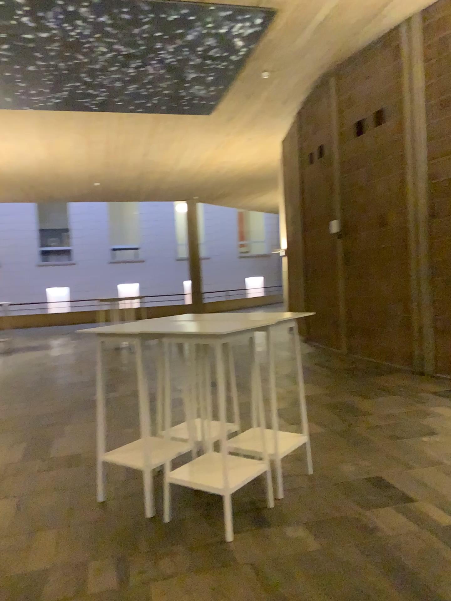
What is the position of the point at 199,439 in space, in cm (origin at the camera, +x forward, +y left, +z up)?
(367, 18, -107)

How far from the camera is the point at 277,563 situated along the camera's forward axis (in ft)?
8.31

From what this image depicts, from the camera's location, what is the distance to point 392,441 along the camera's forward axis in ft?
13.7

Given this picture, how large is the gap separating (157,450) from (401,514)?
158 cm

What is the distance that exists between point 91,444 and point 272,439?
1851 mm

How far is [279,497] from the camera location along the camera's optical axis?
3252mm

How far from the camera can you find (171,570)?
99.4 inches

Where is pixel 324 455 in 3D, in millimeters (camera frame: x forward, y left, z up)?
(4004, -800, -1296)

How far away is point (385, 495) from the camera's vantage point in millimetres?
3205

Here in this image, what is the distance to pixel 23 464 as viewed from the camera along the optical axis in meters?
4.11

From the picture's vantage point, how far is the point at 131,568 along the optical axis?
8.39 ft

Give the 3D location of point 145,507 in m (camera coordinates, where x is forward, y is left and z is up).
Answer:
(3.18, 0.50, -1.36)

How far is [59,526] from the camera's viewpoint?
306cm

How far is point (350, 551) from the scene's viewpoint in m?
2.59
